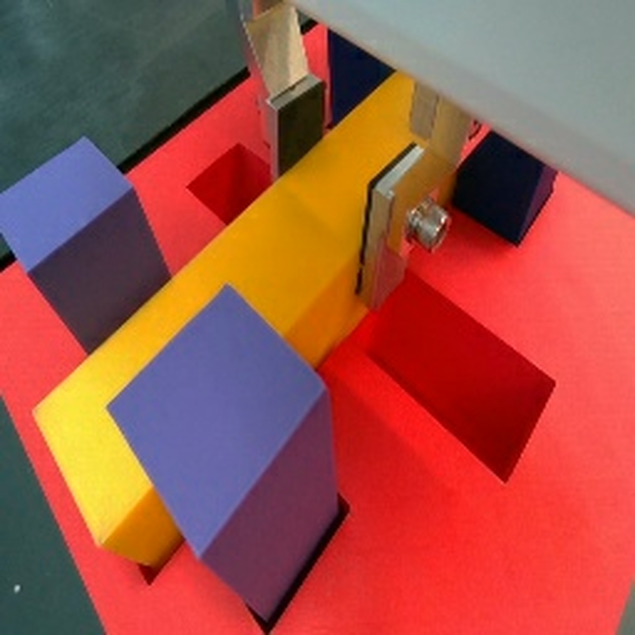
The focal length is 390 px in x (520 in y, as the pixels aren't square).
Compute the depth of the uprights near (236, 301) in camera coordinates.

3.2in.

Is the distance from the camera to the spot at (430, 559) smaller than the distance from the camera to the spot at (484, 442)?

Yes.

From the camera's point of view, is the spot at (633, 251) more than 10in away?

No.

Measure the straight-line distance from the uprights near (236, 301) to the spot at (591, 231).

5.8in.

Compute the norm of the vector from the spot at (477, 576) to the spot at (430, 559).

0.5in.

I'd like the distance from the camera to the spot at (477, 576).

4.0in.

